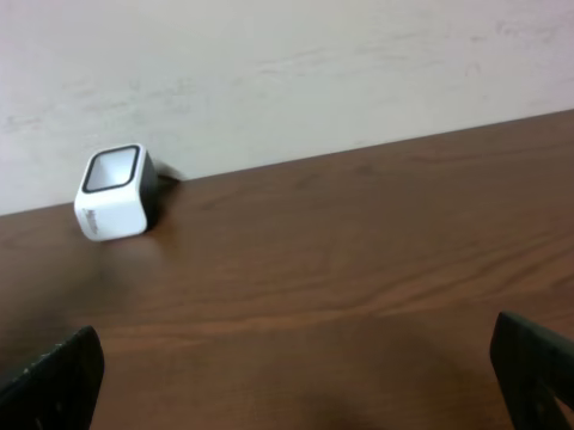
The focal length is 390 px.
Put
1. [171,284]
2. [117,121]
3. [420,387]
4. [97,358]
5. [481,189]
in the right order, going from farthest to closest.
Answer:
[117,121]
[481,189]
[171,284]
[420,387]
[97,358]

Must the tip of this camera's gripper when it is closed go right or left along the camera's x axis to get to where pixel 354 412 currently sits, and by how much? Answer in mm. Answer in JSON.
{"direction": "right", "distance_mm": 43}

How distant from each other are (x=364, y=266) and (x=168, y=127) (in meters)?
0.380

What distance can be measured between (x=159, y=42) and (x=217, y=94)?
101 mm

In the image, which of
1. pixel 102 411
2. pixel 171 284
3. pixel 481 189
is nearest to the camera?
pixel 102 411

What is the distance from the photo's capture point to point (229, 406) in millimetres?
267

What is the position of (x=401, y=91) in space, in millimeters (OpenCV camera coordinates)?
(166, -180, 560)

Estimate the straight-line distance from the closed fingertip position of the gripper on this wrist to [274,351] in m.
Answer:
0.217

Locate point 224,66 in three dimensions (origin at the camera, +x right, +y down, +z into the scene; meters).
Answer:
(-0.088, -0.208, 0.541)

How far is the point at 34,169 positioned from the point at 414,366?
0.629m

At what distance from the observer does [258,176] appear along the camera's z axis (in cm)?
58.1

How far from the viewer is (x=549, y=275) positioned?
0.309m

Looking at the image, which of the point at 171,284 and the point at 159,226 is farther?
the point at 159,226

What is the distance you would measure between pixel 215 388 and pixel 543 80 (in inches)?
23.57

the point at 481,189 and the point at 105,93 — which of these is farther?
the point at 105,93

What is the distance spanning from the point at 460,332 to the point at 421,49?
1.340ft

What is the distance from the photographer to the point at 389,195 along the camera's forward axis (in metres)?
0.464

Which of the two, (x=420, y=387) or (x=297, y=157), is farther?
(x=297, y=157)

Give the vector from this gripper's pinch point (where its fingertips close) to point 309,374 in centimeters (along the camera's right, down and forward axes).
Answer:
(1.6, 7.9, 18.2)

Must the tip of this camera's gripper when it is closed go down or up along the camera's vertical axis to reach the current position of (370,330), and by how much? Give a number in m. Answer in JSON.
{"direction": "down", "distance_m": 0.054}

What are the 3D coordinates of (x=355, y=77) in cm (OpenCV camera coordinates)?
(9.8, -19.7, 55.0)

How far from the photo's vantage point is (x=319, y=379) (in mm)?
272

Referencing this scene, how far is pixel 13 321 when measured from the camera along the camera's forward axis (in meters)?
0.397

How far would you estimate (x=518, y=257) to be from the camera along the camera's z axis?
334 millimetres

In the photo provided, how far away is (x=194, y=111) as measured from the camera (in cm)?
57.2

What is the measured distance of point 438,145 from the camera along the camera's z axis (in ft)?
1.815
